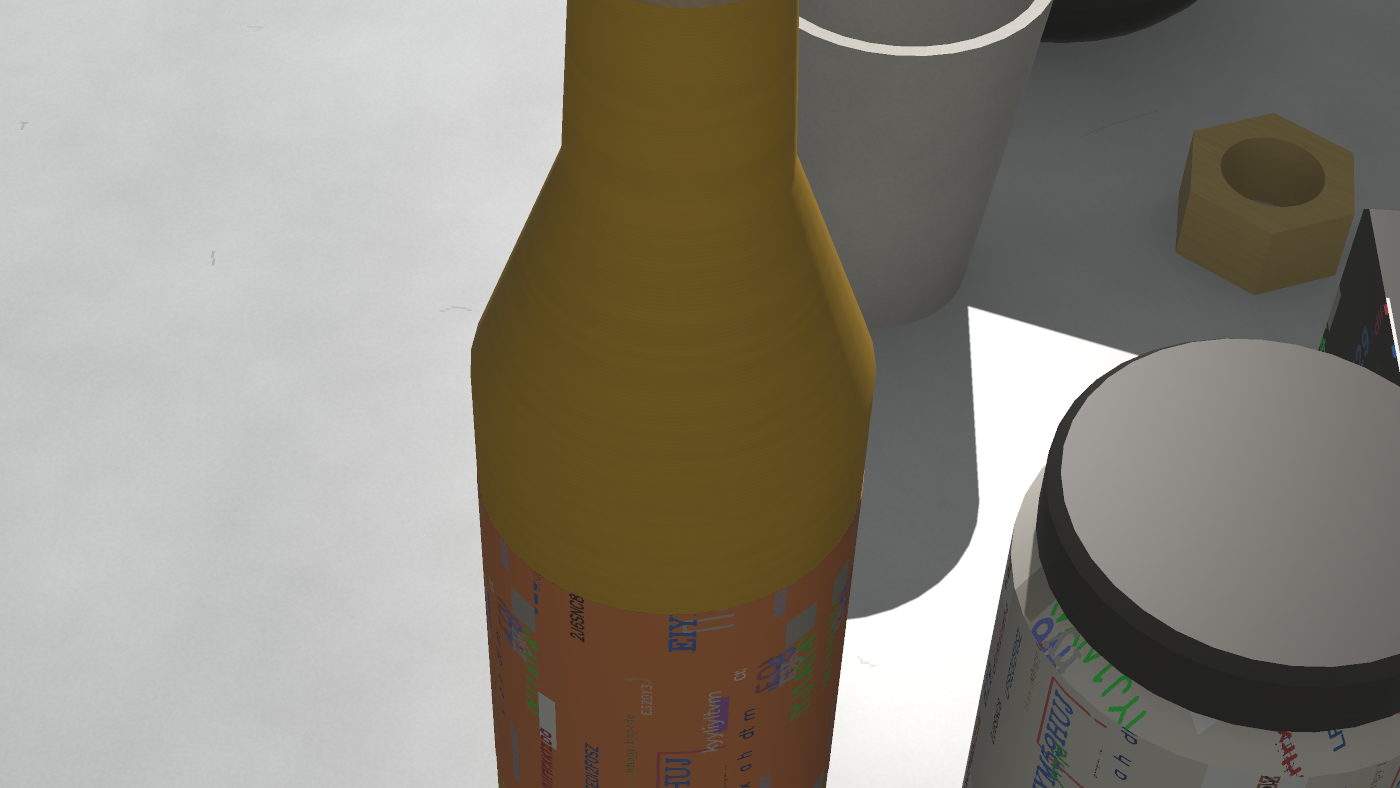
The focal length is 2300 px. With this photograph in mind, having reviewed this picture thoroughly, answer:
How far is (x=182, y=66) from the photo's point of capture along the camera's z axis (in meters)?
0.598

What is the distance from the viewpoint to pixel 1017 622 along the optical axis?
354 mm

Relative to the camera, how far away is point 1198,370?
358 millimetres

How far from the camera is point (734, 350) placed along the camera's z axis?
0.310 meters

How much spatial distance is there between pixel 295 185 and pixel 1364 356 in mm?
262

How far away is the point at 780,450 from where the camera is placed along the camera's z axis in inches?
12.59

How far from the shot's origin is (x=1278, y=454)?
0.347m

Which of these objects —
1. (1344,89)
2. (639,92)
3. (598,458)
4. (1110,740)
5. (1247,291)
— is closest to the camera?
(639,92)

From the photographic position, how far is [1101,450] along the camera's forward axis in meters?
0.346

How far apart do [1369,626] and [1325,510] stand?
0.021 metres

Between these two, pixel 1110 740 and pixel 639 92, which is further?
pixel 1110 740

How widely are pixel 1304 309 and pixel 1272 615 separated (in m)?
0.236

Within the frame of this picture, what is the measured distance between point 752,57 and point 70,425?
0.276m

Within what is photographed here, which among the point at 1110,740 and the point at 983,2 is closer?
the point at 1110,740

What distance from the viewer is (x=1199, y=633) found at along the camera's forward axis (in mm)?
323

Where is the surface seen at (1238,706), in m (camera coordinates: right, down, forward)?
(0.076, 0.044, 0.325)

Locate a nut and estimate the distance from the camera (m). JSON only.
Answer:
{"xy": [1272, 177], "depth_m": 0.567}

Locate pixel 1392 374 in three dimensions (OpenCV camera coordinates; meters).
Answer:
(0.130, -0.004, 0.431)
